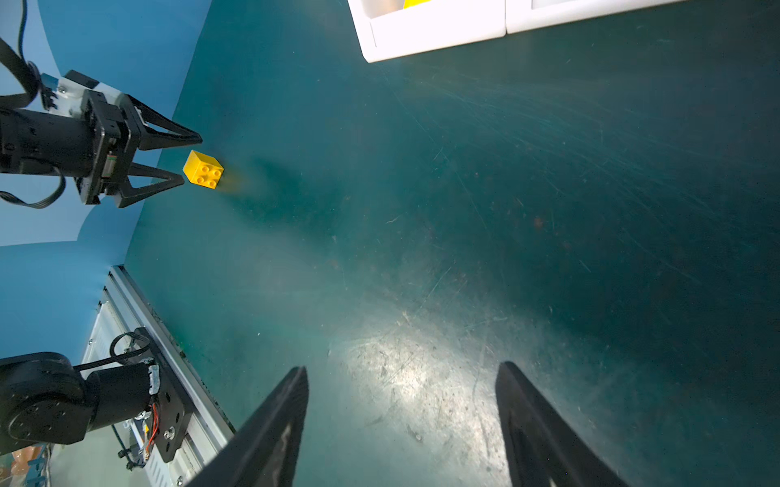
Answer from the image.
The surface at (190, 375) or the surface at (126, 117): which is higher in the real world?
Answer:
surface at (126, 117)
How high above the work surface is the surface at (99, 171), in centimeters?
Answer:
12.7
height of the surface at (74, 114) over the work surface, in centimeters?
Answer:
14.9
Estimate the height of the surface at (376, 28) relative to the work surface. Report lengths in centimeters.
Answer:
4.1
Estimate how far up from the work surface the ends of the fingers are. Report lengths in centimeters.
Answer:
10.9
